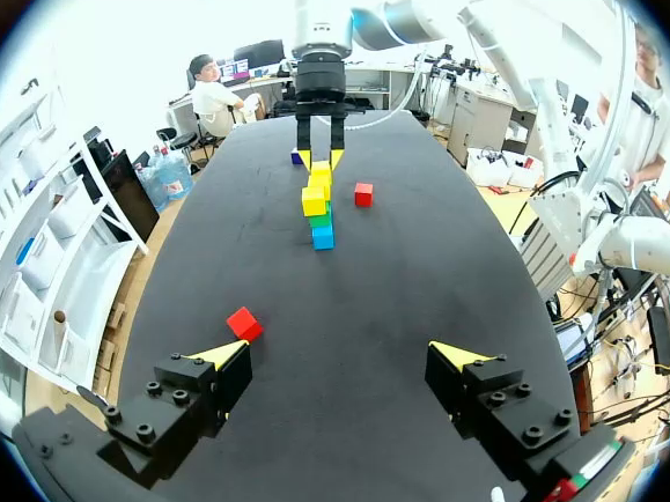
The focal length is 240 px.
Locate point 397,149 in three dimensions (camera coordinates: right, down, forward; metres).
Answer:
(0.166, -0.272, 0.600)

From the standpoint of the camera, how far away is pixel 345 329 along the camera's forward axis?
0.965ft

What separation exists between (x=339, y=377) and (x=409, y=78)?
323.9 centimetres

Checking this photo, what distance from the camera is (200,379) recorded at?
0.203ft

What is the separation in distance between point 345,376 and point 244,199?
396 millimetres

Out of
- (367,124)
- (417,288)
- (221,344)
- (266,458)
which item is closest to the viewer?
(266,458)

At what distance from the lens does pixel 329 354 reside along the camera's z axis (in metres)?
0.273

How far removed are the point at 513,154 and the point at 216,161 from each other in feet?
8.092

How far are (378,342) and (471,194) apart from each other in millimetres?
388

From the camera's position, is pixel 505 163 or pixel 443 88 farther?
pixel 443 88

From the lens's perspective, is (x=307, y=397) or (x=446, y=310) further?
(x=446, y=310)

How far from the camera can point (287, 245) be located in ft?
1.278

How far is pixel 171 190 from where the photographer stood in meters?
1.787

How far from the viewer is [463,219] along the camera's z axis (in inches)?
16.34

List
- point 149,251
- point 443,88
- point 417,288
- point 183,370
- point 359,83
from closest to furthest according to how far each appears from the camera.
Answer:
point 183,370 < point 417,288 < point 149,251 < point 443,88 < point 359,83

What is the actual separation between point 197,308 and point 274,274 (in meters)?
0.133

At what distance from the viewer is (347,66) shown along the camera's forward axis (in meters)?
2.060

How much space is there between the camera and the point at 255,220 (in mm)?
435

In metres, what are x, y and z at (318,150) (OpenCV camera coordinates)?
(-0.043, -0.264, 0.606)

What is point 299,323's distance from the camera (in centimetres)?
30.2

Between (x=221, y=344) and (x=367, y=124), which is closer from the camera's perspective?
(x=221, y=344)

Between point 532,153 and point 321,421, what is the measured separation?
283.6cm

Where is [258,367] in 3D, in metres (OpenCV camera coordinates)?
(-0.094, 0.141, 0.263)
